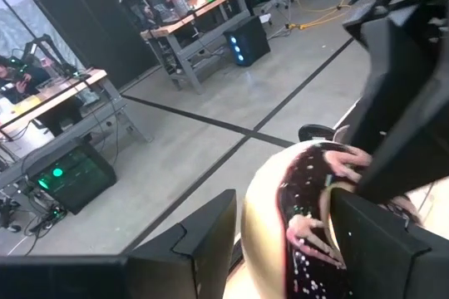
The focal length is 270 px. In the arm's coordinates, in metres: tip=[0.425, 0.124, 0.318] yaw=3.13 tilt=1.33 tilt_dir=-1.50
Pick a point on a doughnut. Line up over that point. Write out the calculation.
Doughnut: pixel (289, 208)
Spot straight below the gripper: (286, 198)
Error right in the image ~ 0.003 m
Error up in the image ~ -0.015 m
Image right, in the arm's axes = (cos(yaw), sin(yaw)) = (cos(3.13), sin(3.13)) = (-1.000, 0.012)
Image up, in the arm's axes = (-sin(yaw), cos(yaw)) = (-0.012, -1.000)
Move = error right * image right + error up * image up = 0.003 * (-1.000, 0.012) + (-0.015) * (-0.012, -1.000) = (-0.003, 0.015) m
Target = tip + move = (0.425, 0.124) + (-0.003, 0.015) = (0.422, 0.139) m
Distance to move = sqrt((-0.003)**2 + 0.015**2) = 0.015 m
Already lined up (within 0.02 m)? 0.015 < 0.02, so yes
